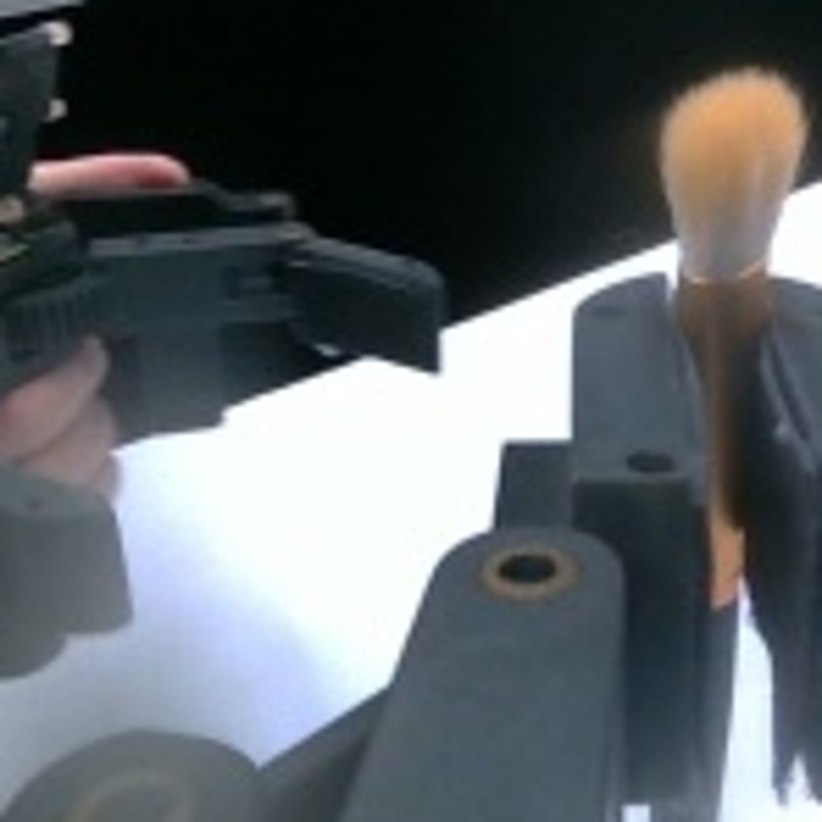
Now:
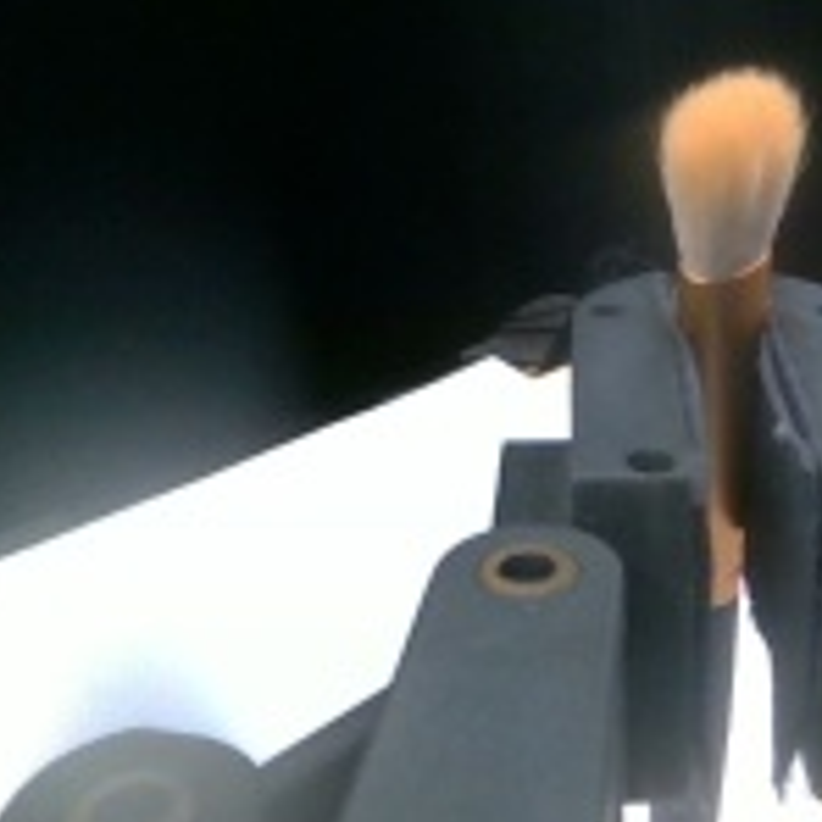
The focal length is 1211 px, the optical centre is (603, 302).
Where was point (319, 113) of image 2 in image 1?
out of view
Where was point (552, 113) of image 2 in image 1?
out of view
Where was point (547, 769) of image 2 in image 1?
on the gripper
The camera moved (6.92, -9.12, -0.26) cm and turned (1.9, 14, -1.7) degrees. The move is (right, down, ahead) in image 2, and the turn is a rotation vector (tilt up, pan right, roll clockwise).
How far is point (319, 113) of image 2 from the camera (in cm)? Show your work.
Same point in image 1: out of view, so can't triangulate
Depth by eye: about 133.9 cm
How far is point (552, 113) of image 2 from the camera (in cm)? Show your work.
Same point in image 1: out of view, so can't triangulate
Depth by eye: about 153.2 cm
